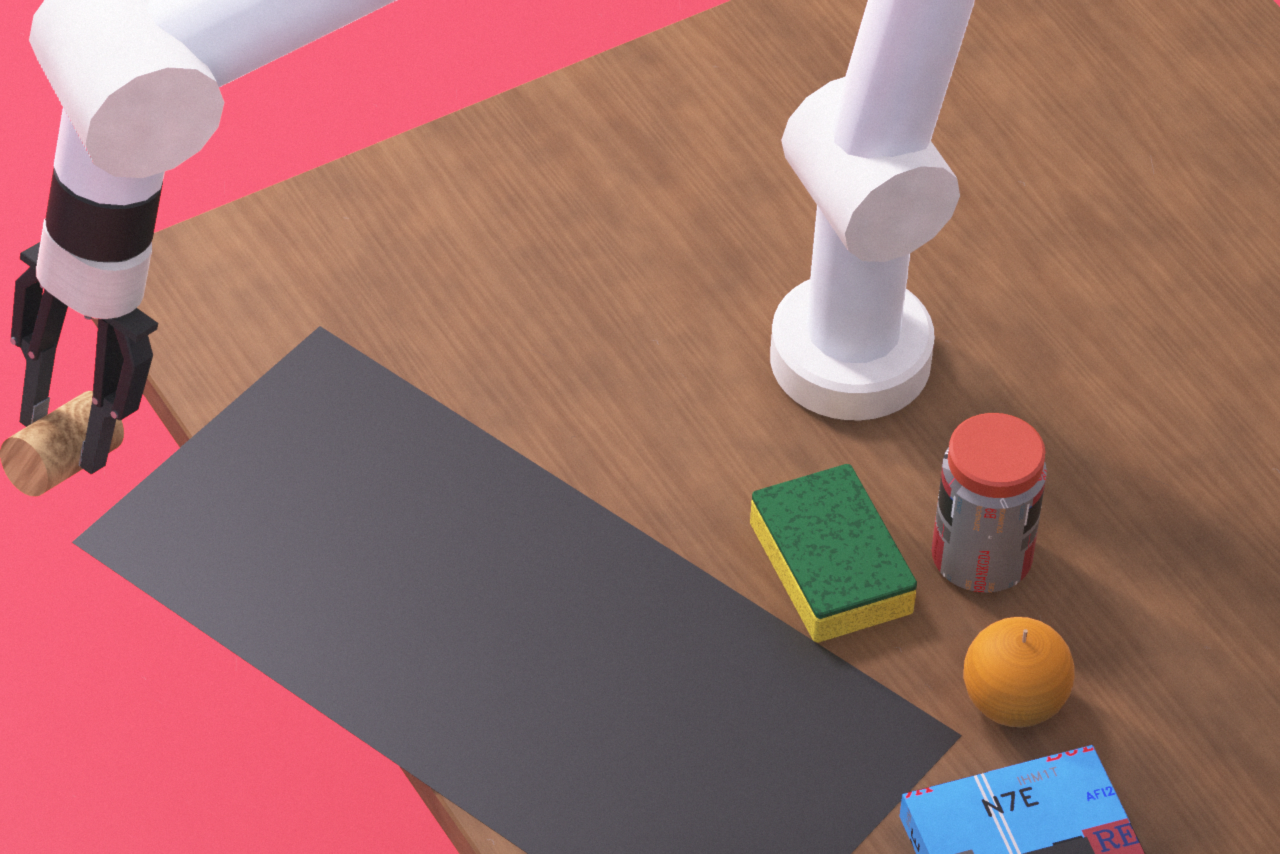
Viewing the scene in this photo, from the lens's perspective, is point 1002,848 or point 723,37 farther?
point 723,37

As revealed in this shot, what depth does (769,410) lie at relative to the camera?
2873mm

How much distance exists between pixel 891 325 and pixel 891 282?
0.04 meters

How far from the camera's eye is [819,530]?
9.085 feet

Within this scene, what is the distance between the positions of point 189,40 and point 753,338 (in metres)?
0.62

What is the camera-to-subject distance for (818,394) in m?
2.85

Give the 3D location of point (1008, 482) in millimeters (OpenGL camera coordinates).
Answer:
(225, -34, -2698)

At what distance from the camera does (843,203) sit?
271.8 cm

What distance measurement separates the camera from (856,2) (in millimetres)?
3120

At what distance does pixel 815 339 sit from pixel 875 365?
1.67 inches

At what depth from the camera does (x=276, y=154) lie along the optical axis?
394.6 centimetres

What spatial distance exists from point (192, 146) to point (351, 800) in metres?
1.16

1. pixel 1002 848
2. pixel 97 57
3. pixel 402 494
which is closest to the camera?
pixel 97 57

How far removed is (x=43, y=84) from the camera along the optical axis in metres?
3.99

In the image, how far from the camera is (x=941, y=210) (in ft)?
9.02

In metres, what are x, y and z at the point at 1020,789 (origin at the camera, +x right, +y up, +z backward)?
(0.228, -0.217, -2.653)

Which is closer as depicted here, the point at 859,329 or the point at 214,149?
the point at 859,329
